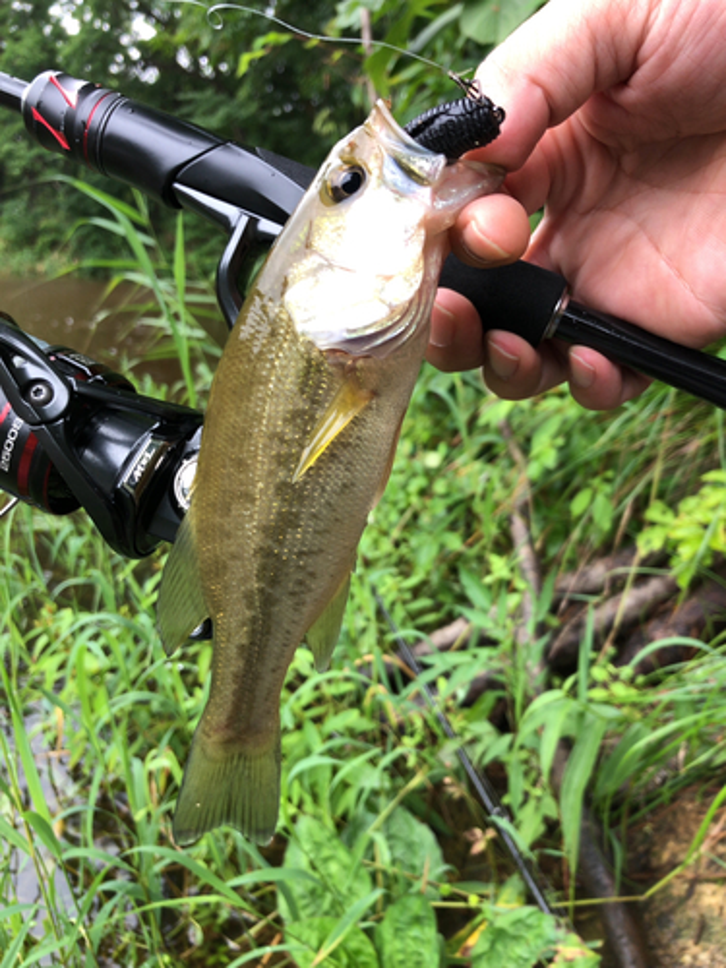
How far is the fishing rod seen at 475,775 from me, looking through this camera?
Estimated at 0.691 metres.
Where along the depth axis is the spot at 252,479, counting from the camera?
Close to 0.436 metres.
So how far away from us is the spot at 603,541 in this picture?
Around 0.897 metres.
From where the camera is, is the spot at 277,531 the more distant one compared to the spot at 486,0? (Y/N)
N
